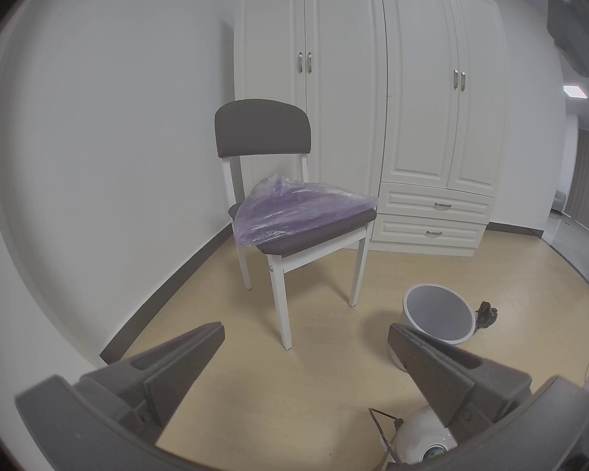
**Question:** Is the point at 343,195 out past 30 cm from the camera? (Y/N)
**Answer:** Y

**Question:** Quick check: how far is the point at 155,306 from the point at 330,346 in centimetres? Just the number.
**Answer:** 78.8

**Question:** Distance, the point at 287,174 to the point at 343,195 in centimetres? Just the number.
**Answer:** 53.6

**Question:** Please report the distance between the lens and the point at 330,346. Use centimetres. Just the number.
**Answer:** 58.0

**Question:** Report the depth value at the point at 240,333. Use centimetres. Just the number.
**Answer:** 64.3

